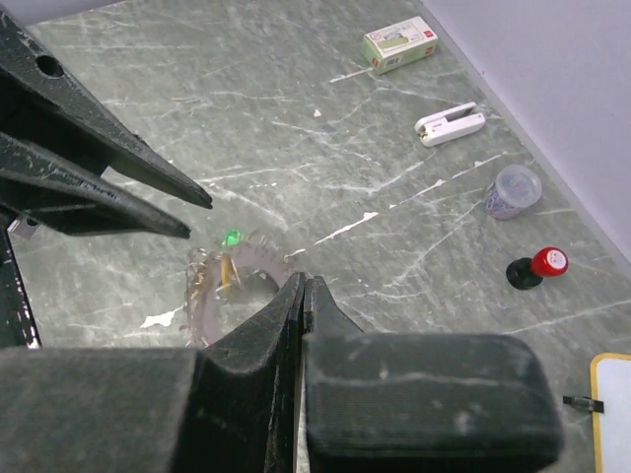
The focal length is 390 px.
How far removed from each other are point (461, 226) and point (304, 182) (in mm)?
227

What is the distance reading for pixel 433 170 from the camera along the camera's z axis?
56.5 cm

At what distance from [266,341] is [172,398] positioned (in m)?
0.05

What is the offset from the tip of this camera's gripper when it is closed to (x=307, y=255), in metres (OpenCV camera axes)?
(-0.017, 0.011, 0.351)

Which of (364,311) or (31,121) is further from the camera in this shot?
(364,311)

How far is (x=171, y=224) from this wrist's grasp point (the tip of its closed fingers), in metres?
0.07

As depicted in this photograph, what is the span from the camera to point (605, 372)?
453mm

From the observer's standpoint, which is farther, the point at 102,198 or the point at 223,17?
the point at 223,17

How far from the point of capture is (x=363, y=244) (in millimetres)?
513

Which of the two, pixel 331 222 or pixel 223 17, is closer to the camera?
pixel 331 222

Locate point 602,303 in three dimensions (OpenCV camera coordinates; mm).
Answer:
(380, 94, 520)

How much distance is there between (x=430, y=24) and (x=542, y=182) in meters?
0.34

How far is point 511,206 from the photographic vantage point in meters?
0.51

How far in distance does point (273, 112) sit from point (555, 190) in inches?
17.22

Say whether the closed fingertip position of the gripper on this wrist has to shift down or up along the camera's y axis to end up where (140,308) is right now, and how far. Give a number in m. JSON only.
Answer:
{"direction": "down", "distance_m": 0.072}

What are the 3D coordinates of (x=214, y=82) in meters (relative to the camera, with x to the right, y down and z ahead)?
(-0.163, -0.228, 0.581)

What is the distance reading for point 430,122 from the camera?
56.1 centimetres

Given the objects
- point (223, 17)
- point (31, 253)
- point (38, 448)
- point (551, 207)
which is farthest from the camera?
point (223, 17)

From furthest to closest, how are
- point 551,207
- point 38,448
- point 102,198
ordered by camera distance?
point 551,207 > point 102,198 > point 38,448

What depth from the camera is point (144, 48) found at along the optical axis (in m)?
0.59

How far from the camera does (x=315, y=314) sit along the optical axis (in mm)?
97

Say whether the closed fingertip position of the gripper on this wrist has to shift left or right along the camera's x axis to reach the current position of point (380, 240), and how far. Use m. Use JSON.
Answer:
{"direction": "right", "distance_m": 0.079}

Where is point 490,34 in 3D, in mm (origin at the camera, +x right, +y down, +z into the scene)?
(265, -315, 608)

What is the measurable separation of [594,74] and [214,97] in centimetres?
51.7

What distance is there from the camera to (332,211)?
0.53m

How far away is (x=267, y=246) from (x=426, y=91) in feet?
1.18

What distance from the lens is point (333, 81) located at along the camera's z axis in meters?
0.60
